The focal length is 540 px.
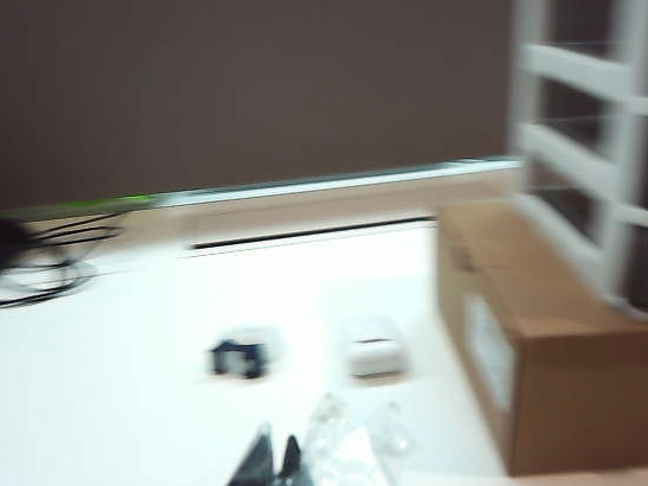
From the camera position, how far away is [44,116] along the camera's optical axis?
638 millimetres

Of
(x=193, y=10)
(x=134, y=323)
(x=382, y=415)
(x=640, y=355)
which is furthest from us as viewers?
(x=193, y=10)

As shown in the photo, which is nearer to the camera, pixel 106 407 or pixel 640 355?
pixel 640 355

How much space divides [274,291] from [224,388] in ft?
0.42

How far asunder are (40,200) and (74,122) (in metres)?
0.12

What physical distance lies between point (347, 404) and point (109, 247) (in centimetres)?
36.7

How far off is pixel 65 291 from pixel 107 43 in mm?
285

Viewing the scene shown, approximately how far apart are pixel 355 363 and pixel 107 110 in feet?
1.51

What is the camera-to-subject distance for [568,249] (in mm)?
323

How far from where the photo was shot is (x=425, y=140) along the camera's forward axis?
71.9 centimetres

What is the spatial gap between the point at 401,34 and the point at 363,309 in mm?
370

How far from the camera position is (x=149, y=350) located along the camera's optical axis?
422mm

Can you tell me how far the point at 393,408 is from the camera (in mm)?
346

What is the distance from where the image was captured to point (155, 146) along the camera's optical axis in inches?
26.51

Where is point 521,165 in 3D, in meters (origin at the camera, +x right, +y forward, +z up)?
(0.144, 0.391, 0.057)

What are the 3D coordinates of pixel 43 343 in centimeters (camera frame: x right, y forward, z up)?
(-22.7, 44.0, -8.1)

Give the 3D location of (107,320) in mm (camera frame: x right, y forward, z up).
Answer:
(-185, 464, -66)

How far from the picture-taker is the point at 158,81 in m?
0.64

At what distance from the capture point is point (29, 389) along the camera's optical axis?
0.39 m

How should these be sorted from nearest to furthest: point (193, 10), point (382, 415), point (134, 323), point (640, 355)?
point (640, 355), point (382, 415), point (134, 323), point (193, 10)

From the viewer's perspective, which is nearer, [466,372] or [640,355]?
[640,355]

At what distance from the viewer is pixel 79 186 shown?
68.6 centimetres

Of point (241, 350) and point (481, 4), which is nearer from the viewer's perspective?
point (241, 350)
